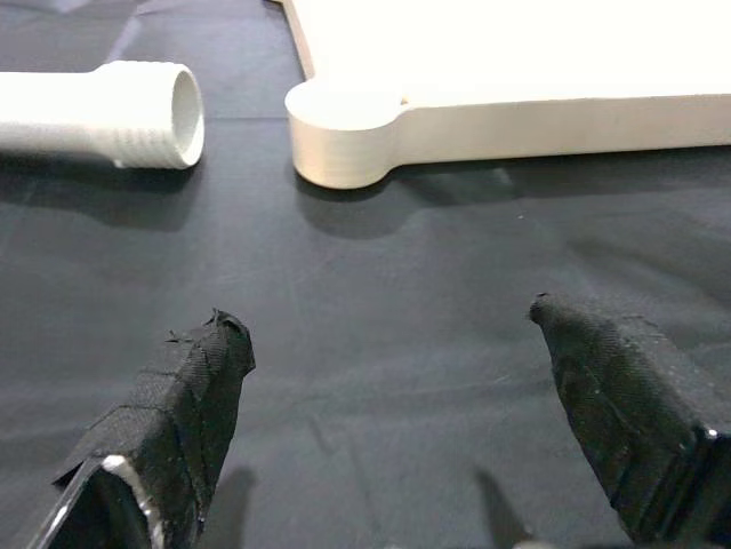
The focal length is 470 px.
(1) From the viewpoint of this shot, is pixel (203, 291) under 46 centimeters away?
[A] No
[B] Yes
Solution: [B]
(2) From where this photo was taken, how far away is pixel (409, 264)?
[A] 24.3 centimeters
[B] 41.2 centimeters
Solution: [A]
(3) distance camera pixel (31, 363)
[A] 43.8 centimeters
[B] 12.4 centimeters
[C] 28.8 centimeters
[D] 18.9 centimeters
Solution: [D]
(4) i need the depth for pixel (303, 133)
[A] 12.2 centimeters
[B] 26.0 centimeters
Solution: [B]
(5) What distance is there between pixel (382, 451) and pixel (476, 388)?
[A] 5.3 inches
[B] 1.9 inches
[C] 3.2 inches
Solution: [B]
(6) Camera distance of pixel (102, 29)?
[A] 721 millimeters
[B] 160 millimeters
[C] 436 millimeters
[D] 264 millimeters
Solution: [C]
